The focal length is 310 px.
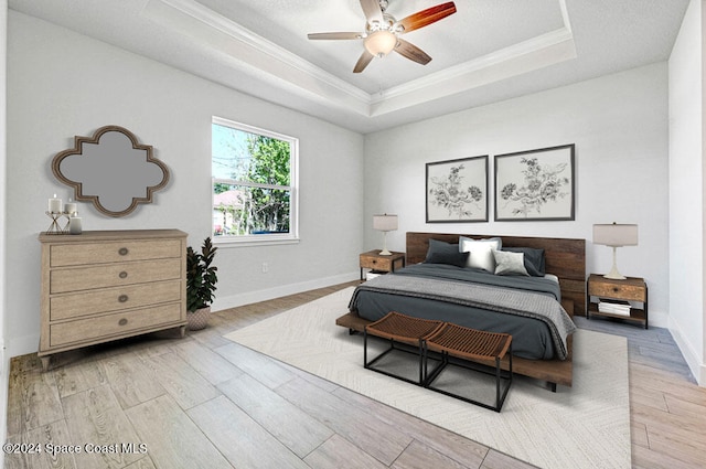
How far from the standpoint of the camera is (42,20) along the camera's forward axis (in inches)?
102

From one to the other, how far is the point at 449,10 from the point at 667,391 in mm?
3056

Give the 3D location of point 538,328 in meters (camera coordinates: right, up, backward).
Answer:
(1.26, -0.64, -2.09)

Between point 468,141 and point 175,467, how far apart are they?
4.77m

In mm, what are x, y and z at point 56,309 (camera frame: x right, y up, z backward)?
(-2197, -556, -2287)

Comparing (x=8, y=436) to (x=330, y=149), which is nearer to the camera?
(x=8, y=436)

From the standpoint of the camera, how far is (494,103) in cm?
436

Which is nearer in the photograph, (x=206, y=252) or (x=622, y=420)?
(x=622, y=420)

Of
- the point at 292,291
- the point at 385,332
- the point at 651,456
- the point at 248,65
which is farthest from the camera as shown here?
the point at 292,291

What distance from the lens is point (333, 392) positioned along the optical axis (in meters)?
2.01

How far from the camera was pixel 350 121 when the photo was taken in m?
5.13

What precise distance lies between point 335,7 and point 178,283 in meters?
2.94

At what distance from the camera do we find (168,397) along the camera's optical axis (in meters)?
1.93

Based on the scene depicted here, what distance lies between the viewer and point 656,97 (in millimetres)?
3291

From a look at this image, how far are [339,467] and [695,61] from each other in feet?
11.8

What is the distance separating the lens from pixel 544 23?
306 cm

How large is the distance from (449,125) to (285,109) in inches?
98.9

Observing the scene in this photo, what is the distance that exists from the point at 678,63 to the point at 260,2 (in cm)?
380

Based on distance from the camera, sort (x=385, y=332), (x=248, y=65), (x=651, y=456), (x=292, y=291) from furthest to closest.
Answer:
(x=292, y=291)
(x=248, y=65)
(x=385, y=332)
(x=651, y=456)

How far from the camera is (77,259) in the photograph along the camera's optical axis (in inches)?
93.7

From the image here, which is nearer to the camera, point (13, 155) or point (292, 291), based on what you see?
point (13, 155)

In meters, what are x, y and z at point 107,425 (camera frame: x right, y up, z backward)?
(-1.33, -1.04, -1.67)

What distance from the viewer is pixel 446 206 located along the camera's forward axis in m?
4.84
